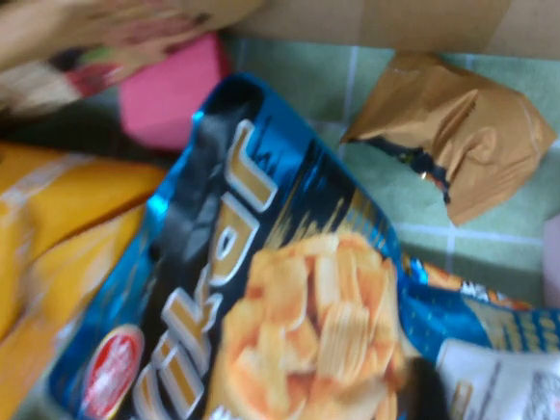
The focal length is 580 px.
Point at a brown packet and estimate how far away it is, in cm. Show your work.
Position in the image: (420, 98)
Endpoints: (378, 79), (523, 184)
Apparent size = √((523 − 378)² + (184 − 79)²) = 179 px
True size ≈ 7.5 cm
Distance = focal length × true size ÷ apparent size = 580 × 7.5 ÷ 179 = 24.3 cm
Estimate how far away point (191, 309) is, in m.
0.210
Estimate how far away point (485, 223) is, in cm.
23.9
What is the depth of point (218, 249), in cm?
21.0
